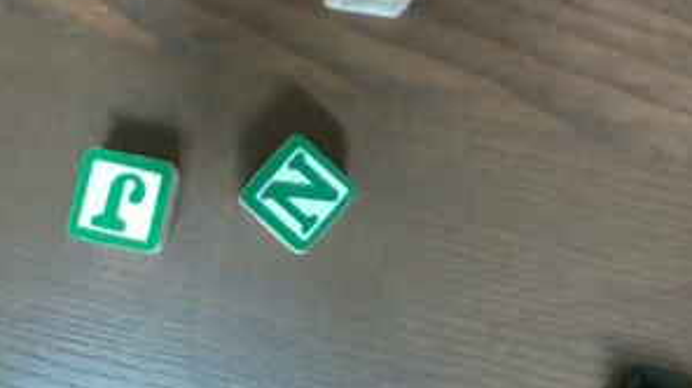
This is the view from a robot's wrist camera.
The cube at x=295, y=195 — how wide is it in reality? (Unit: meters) Somewhere near 0.030 meters.
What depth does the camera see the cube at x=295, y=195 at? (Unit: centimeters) Roughly 25.0 centimeters from the viewpoint.
